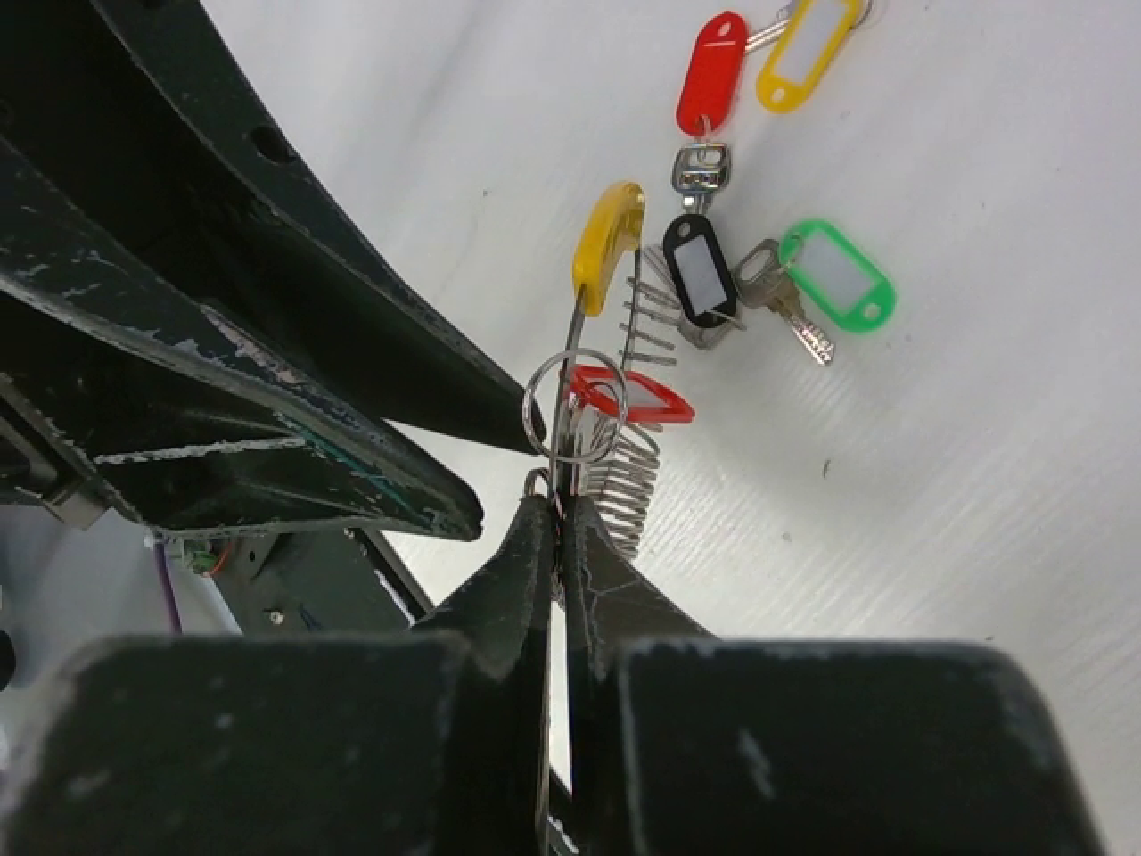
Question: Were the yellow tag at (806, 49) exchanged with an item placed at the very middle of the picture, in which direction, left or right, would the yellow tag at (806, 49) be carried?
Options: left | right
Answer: left

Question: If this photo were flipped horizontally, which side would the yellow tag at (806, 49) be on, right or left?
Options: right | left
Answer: left

